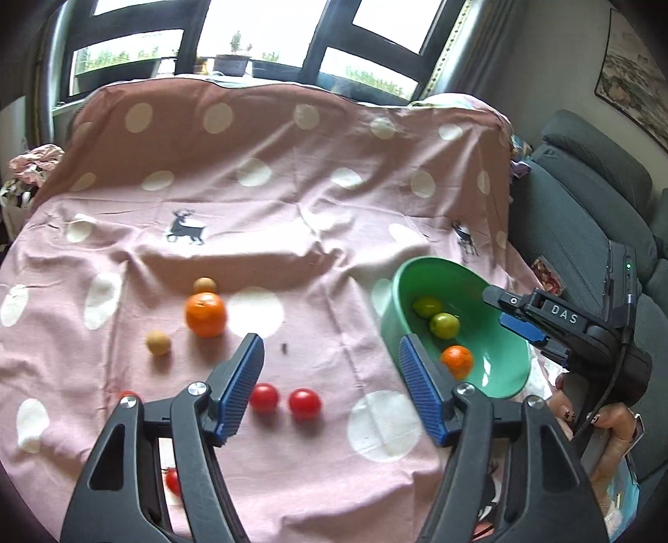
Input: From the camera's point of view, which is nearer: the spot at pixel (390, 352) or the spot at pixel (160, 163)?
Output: the spot at pixel (390, 352)
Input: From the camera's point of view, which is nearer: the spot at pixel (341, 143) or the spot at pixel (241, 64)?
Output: the spot at pixel (341, 143)
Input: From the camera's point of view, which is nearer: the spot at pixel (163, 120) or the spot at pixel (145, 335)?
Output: the spot at pixel (145, 335)
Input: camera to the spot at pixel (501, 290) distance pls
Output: about 193 mm
